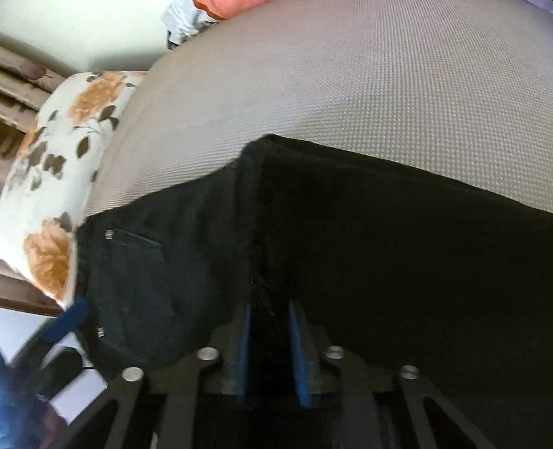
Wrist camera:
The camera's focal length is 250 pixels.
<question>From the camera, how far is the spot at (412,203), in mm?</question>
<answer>Looks like 111 mm.</answer>
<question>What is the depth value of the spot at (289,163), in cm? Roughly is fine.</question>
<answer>Around 14 cm.</answer>
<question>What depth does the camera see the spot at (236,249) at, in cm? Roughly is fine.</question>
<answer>Close to 15 cm.</answer>
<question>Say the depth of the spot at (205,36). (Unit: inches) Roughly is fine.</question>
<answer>About 14 in.</answer>
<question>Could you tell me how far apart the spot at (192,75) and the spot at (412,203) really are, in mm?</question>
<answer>~347 mm</answer>
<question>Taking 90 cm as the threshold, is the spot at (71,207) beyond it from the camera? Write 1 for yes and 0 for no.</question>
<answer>0</answer>
